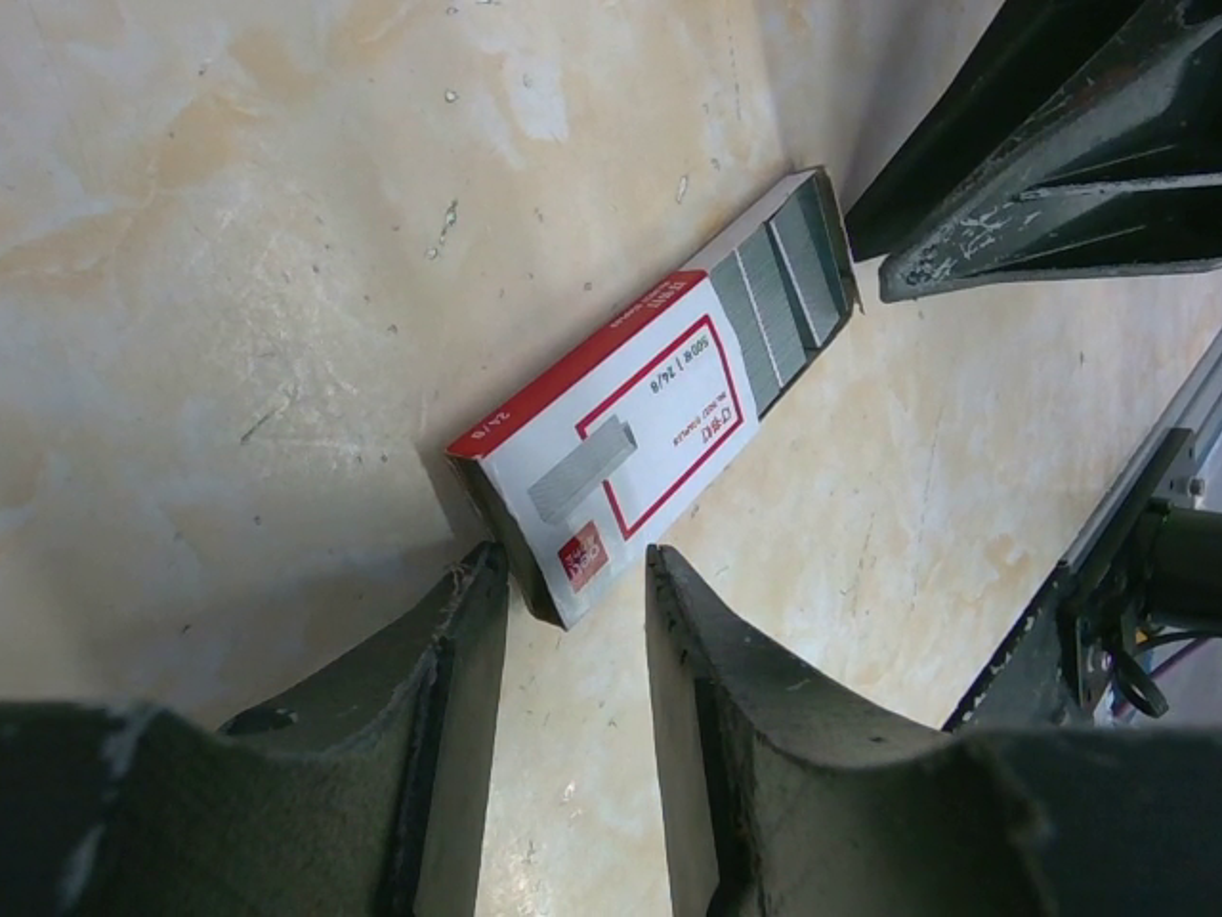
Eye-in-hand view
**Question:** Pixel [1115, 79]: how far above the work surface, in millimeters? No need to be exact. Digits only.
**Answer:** 63

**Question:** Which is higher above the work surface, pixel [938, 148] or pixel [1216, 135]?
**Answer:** pixel [1216, 135]

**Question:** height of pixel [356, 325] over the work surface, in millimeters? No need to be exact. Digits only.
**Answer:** 0

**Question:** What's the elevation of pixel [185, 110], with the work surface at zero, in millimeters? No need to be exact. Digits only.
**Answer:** 0

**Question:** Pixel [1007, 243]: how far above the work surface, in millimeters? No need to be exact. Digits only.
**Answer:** 40

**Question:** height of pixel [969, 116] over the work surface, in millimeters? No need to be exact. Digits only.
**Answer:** 31

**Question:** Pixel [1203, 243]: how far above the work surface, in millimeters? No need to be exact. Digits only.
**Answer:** 72

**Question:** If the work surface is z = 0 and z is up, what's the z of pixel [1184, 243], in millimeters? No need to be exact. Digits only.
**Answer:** 69

